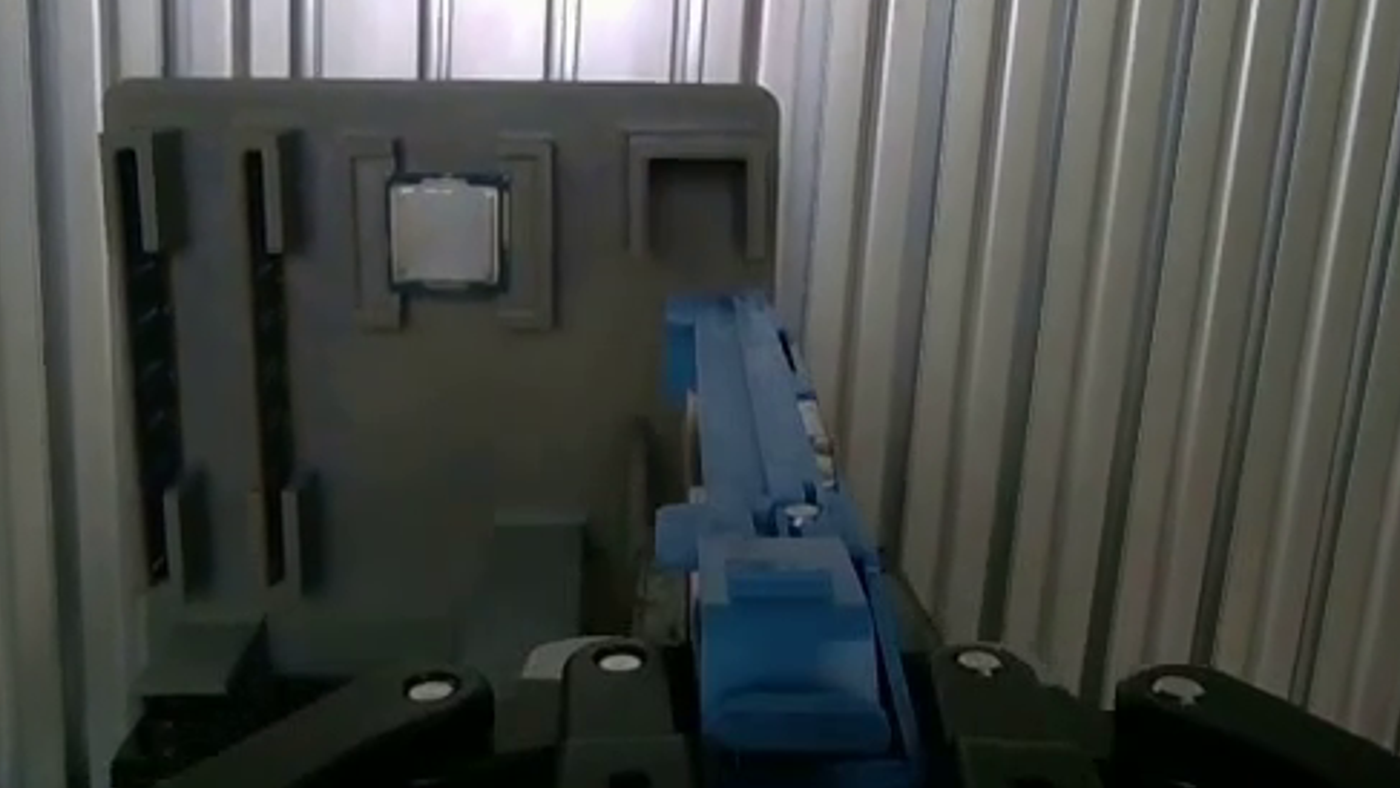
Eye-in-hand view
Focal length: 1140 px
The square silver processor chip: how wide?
3.3 centimetres
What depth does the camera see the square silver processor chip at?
34.1 centimetres
